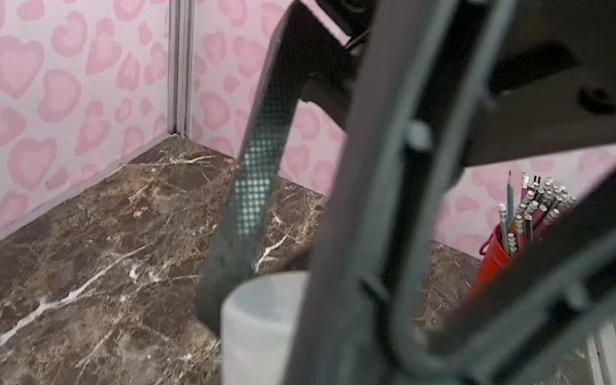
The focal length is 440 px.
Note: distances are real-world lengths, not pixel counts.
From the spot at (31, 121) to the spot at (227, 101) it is 334 mm.
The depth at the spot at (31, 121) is 571 mm.
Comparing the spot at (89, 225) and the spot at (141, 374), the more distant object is the spot at (89, 225).
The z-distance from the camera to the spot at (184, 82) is 810 mm.
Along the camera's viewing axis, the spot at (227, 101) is 817 mm out.
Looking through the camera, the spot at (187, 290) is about 542 mm away.
